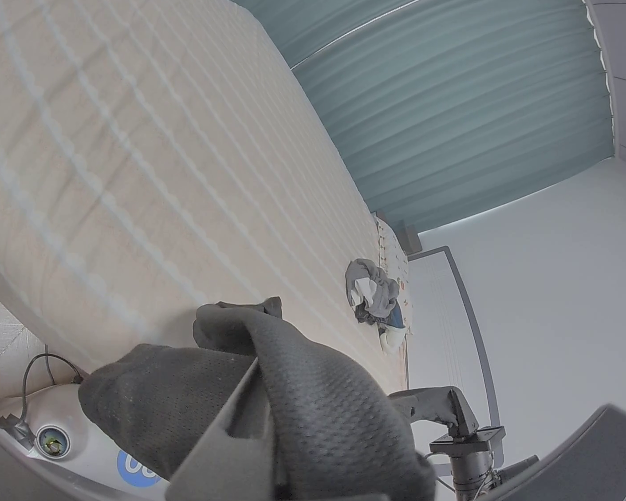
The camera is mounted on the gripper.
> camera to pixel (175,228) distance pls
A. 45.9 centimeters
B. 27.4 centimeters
B
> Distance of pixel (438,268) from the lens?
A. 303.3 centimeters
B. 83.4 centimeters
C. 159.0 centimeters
C
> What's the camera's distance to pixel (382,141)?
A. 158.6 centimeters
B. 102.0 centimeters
A
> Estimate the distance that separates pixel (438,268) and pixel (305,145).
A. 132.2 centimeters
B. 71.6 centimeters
A
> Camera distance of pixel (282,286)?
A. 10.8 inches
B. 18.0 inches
B
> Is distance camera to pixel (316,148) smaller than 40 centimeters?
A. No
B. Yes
A
